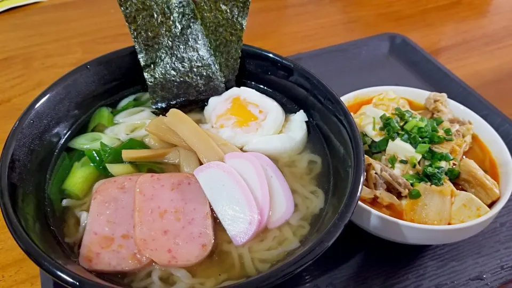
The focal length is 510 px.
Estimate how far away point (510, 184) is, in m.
0.328
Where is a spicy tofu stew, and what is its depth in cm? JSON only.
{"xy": [423, 160], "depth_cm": 34.8}
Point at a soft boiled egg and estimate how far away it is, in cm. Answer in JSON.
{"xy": [243, 116], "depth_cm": 33.7}
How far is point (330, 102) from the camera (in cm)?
31.3
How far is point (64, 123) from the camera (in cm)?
32.2
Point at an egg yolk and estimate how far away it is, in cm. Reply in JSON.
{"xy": [239, 113], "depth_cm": 33.7}
